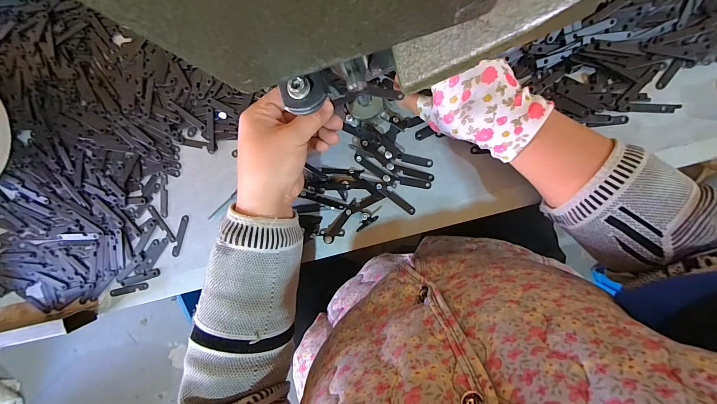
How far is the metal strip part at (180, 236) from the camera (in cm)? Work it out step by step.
Opposite edges: (186, 214), (174, 257)
True size ≈ 5.2 cm
Apparent size = √((186 - 174)² + (257 - 214)²) = 45 px
Focal length ≈ 320 px
Distance = focal length · true size / apparent size = 320 · 5.2 / 45 = 37.0 cm
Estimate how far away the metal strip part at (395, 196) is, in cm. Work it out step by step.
Opposite edges: (377, 183), (414, 214)
True size ≈ 5.3 cm
Apparent size = √((414 - 377)² + (214 - 183)²) = 48 px
Distance = focal length · true size / apparent size = 320 · 5.3 / 48 = 35.3 cm
